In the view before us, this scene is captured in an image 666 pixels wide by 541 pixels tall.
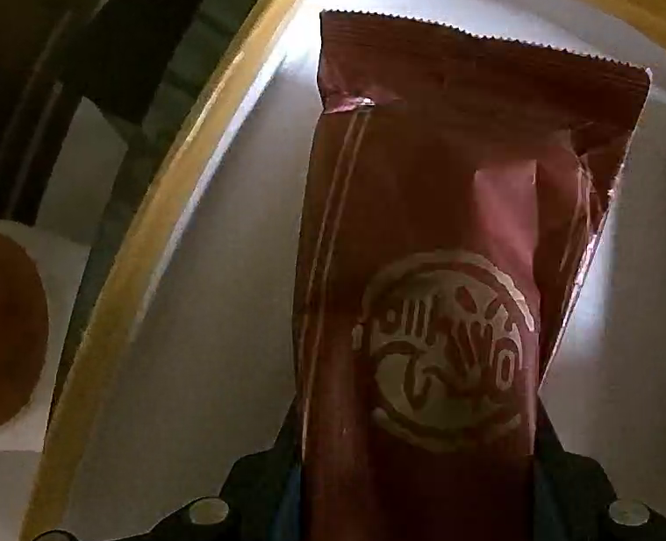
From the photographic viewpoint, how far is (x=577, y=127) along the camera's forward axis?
0.396 feet

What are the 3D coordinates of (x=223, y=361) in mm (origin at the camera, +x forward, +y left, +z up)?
(136, 29, -23)

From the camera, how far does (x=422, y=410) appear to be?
0.098 m

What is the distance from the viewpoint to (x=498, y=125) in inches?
4.75

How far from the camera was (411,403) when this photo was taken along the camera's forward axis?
9.8 centimetres

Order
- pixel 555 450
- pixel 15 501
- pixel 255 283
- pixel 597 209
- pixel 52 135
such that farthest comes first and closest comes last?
1. pixel 52 135
2. pixel 15 501
3. pixel 255 283
4. pixel 597 209
5. pixel 555 450

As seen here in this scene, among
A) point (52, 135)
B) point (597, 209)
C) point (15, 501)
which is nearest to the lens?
point (597, 209)

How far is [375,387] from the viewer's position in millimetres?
100

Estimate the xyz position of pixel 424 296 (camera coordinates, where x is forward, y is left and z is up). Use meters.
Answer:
(0.103, -0.017, -0.005)

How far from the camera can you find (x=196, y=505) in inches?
3.21

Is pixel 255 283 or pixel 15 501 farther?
pixel 15 501

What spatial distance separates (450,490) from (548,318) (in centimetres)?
4.1

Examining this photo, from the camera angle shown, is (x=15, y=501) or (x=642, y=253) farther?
(x=15, y=501)

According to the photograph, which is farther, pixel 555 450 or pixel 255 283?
pixel 255 283

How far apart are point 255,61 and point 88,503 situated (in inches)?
4.70

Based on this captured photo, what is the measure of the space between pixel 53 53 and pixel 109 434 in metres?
1.020

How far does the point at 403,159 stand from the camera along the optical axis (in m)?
0.115

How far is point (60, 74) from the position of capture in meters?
0.503

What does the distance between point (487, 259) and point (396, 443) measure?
40mm

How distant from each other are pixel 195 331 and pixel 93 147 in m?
1.000

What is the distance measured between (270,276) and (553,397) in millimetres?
84

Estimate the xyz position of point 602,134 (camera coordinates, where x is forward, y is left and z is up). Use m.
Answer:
(0.119, -0.066, 0.035)

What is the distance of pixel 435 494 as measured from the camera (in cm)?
9.5
